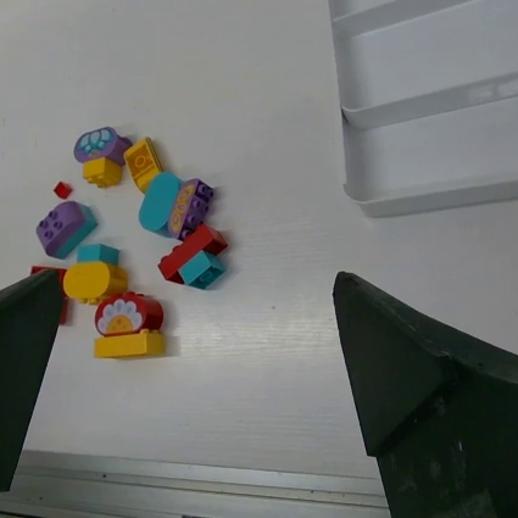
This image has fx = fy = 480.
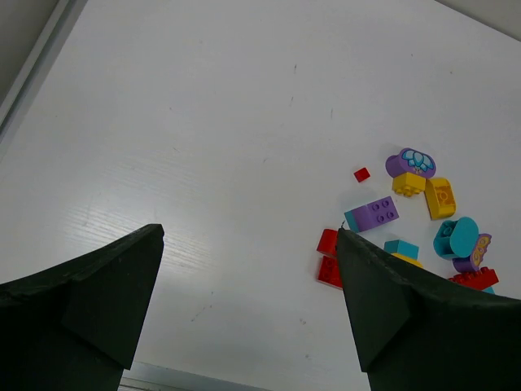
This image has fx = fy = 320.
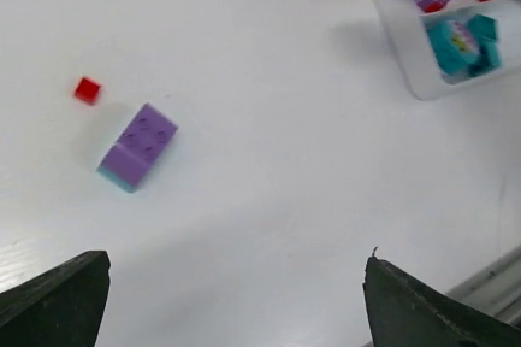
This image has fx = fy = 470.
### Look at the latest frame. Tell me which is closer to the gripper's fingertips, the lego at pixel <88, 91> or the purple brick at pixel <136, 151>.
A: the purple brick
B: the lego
A

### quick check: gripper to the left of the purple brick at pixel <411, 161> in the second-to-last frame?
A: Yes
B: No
A

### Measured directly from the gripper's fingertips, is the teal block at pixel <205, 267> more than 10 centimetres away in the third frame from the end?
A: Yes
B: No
A

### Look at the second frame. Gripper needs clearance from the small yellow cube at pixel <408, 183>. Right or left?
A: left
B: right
A

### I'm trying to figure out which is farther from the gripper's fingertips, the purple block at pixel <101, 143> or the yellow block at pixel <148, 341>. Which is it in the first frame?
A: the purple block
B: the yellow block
A

